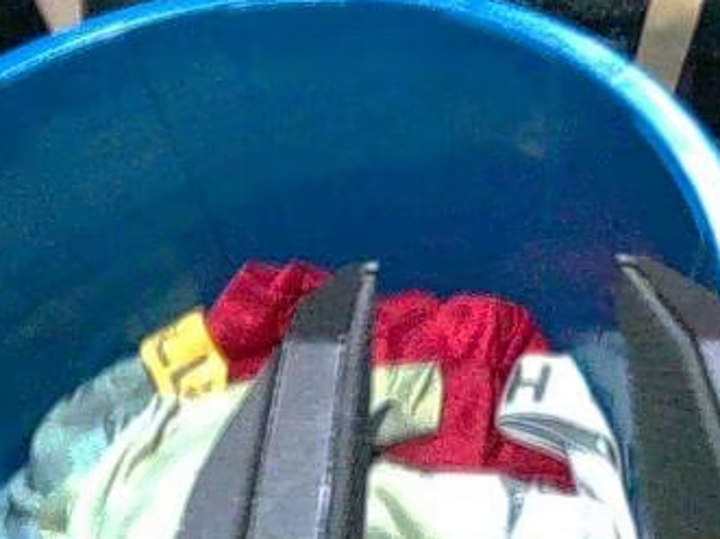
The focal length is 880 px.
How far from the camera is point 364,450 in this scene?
0.086 m

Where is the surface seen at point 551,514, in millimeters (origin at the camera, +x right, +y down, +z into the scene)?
(67, 85, 313)

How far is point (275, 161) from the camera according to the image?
0.377 metres

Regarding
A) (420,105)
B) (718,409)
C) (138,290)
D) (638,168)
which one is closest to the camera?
(718,409)

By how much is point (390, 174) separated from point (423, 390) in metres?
0.089

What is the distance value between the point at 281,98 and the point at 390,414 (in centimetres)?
13.2

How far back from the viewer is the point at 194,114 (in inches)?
14.23

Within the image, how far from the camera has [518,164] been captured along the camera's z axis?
316mm

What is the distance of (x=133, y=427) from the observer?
1.183 ft

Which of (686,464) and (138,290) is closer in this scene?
(686,464)

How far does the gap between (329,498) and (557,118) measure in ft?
0.762

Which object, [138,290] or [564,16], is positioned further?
[138,290]

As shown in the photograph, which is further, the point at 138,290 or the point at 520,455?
the point at 138,290

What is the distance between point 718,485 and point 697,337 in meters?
0.017

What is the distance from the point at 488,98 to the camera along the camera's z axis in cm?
31.0

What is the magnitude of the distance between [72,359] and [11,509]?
0.066 metres

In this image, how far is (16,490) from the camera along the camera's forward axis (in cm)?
37.8

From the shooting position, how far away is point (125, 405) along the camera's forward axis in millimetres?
399

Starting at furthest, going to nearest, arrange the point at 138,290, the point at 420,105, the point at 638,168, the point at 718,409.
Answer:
the point at 138,290 → the point at 420,105 → the point at 638,168 → the point at 718,409

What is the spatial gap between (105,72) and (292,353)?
28.5 cm

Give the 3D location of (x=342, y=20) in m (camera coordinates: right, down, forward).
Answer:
(-0.006, -0.094, 0.324)

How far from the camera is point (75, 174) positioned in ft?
1.184

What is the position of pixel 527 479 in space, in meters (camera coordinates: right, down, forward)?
(0.062, 0.076, 0.326)
